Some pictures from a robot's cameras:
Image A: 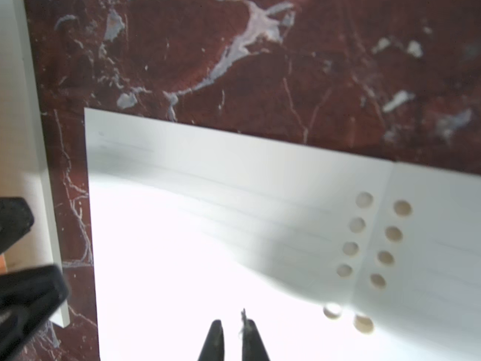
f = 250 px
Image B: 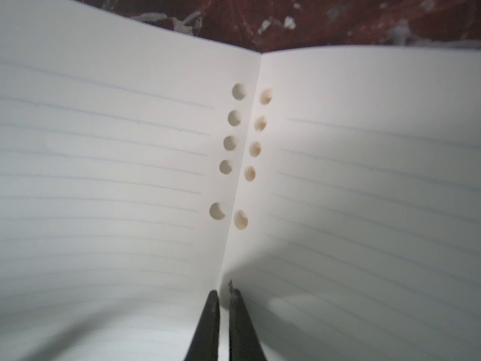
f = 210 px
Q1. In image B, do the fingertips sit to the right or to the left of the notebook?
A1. Right

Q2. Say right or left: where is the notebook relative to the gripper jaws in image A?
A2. Right

